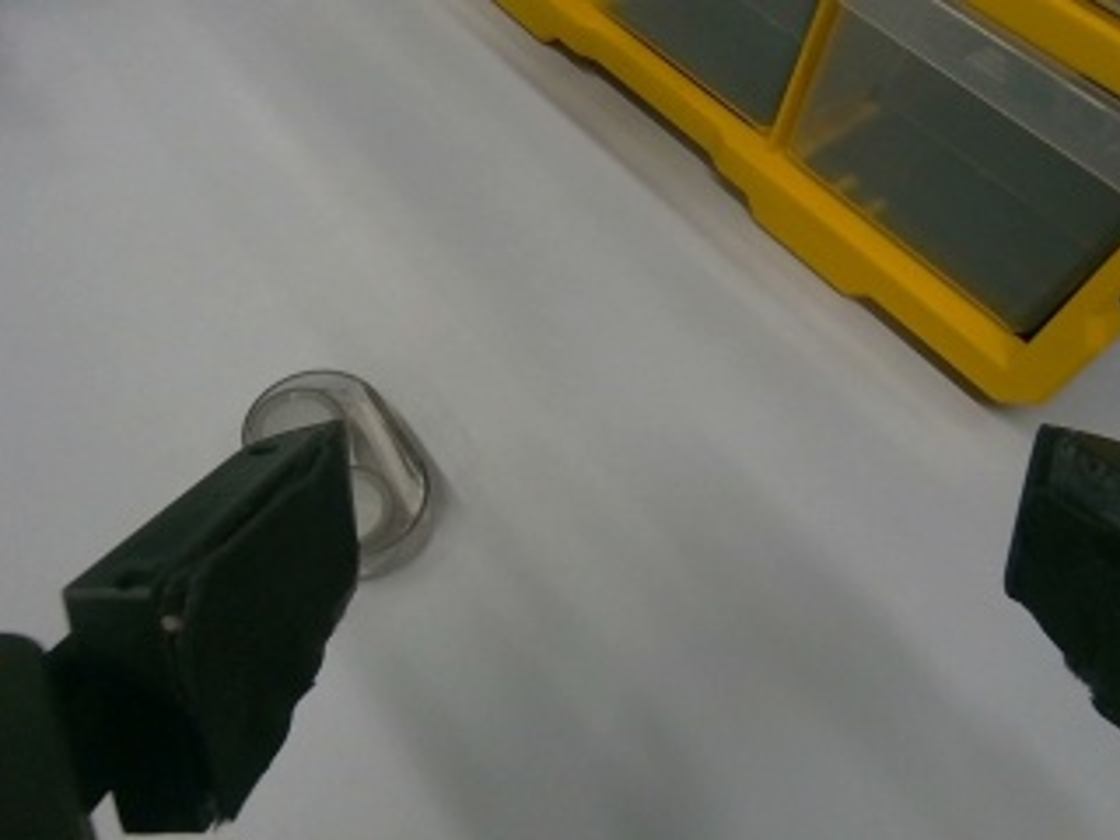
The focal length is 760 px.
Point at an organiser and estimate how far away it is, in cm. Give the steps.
Position in the image: (985, 152)
Edges: (898, 235), (1039, 57)
Apparent size = √((1039 − 898)² + (235 − 57)²) = 227 px
Actual size ≈ 7.5 cm
Distance from the camera = focal length × actual size / apparent size = 760 × 7.5 / 227 = 25.1 cm
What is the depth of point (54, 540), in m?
0.208
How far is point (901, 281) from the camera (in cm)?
27.3
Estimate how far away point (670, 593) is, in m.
0.225
